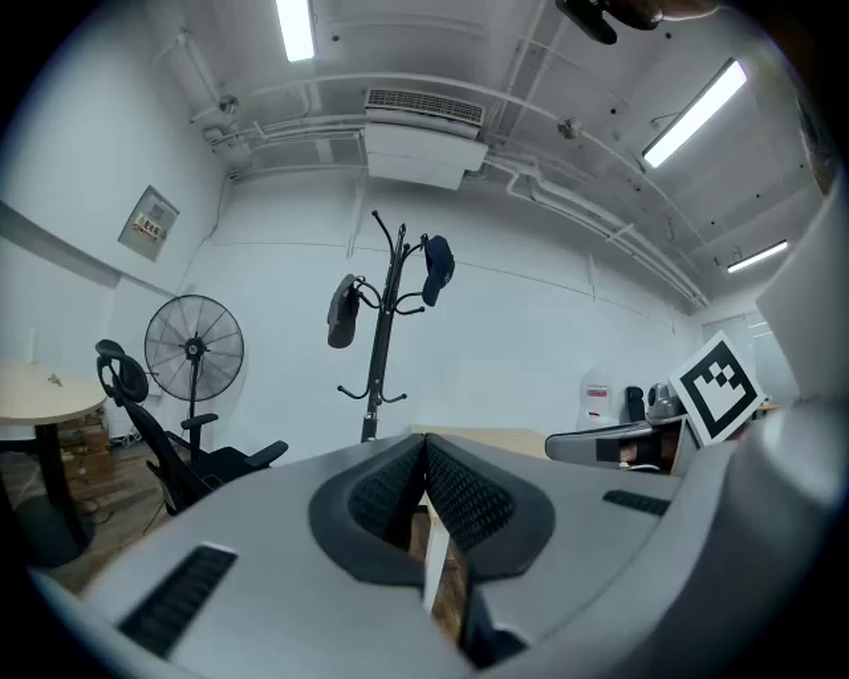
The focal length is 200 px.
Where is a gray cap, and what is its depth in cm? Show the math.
Position in the image: (342, 312)
Edges: (336, 348), (351, 274)
Apparent size = sqrt((351 - 336)^2 + (348 - 274)^2) = 76 px
True size ≈ 31.3 cm
Depth = focal length * true size / apparent size = 200 * 31.3 / 76 = 82.4 cm
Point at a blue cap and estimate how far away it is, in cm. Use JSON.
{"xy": [438, 267], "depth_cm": 72.0}
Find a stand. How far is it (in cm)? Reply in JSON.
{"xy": [385, 340], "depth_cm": 73.6}
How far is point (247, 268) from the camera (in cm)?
153.5
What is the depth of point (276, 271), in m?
1.58
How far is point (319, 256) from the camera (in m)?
1.65
